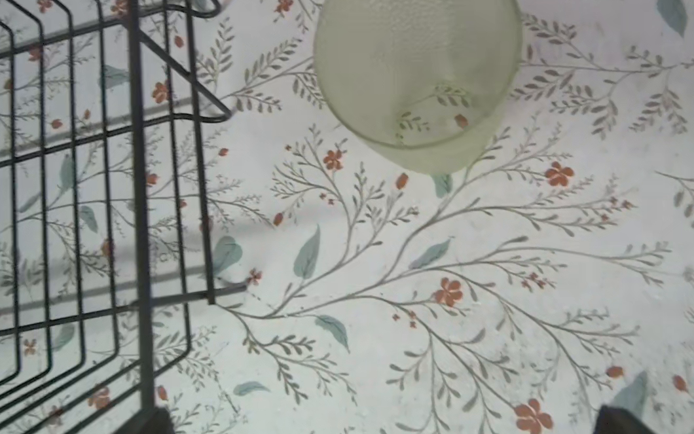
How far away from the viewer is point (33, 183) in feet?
1.17

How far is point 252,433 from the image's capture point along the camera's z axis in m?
0.29

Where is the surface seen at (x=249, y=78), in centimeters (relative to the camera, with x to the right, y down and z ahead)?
(-6.7, -9.2, 31.1)

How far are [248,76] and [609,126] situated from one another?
23.6cm

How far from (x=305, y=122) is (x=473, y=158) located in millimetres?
117

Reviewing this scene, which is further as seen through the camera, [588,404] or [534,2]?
[534,2]

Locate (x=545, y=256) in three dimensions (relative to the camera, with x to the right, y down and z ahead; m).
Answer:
(0.114, 0.020, 0.243)

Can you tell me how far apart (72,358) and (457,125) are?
0.991 ft

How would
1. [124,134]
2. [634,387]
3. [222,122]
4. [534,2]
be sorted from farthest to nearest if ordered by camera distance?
[124,134] → [222,122] → [534,2] → [634,387]

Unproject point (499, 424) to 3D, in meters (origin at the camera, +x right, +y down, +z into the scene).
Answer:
(0.086, 0.106, 0.244)

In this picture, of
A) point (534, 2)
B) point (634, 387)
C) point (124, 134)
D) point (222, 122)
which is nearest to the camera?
point (634, 387)

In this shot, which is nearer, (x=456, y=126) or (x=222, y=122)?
(x=456, y=126)

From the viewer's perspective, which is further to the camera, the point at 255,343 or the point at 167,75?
the point at 167,75

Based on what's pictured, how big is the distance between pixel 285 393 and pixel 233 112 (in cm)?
17.7

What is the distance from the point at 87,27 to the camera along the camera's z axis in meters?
0.35

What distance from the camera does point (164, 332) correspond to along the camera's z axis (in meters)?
0.31

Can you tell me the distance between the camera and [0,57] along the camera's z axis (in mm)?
378

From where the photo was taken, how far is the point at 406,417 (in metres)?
0.26

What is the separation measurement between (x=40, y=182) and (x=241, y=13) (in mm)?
195

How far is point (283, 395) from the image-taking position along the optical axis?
0.28 metres

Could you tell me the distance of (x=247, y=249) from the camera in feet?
0.98

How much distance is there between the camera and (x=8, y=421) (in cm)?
33.4

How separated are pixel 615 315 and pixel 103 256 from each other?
333 millimetres
